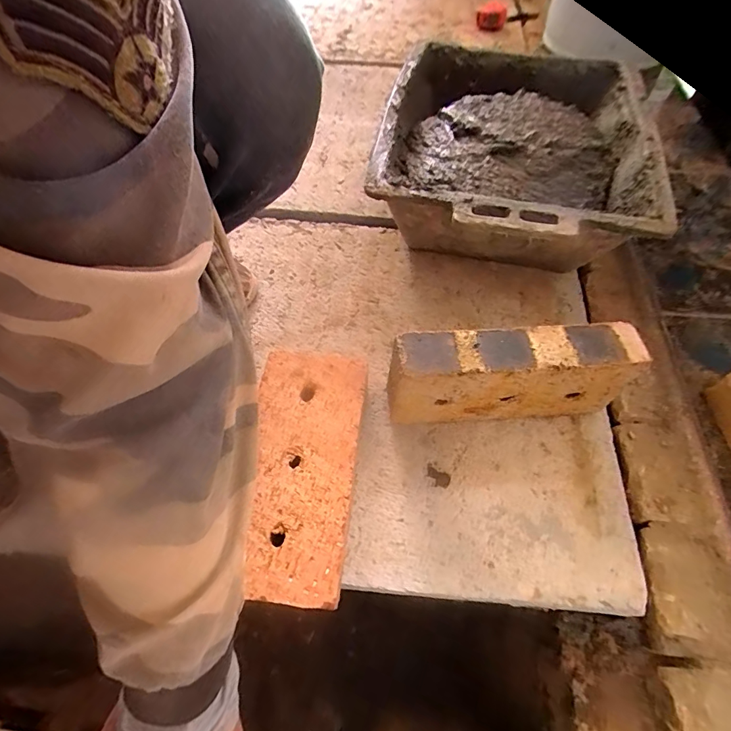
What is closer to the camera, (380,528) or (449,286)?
(380,528)

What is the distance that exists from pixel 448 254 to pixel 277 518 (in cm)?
43.3

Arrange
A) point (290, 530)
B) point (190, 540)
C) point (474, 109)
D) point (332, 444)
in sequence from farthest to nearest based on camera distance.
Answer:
point (474, 109) > point (332, 444) > point (290, 530) > point (190, 540)

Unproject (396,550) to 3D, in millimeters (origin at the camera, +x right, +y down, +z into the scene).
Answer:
(29, 177, 393)

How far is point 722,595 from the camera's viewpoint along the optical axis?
0.37 metres

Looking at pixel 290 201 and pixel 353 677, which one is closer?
pixel 290 201

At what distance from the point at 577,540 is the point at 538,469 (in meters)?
0.07

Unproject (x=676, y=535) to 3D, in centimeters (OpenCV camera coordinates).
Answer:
(30.7, 16.8, 40.4)

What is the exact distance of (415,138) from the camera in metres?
0.62

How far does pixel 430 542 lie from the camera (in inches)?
15.59

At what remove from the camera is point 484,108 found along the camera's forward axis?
0.61 m

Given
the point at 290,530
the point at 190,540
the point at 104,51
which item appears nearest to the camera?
the point at 104,51

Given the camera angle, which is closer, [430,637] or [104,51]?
[104,51]

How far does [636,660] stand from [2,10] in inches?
23.35

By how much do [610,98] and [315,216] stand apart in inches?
20.30

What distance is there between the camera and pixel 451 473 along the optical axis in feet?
1.42

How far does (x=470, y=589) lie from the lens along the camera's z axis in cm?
37.4

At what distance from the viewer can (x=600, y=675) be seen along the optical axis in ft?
1.30

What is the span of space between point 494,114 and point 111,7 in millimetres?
599

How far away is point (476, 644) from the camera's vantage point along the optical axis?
71.9 centimetres

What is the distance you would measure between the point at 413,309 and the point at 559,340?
0.678ft

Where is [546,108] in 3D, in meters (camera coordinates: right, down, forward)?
(0.265, -0.376, 0.599)

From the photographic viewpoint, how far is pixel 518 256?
566mm
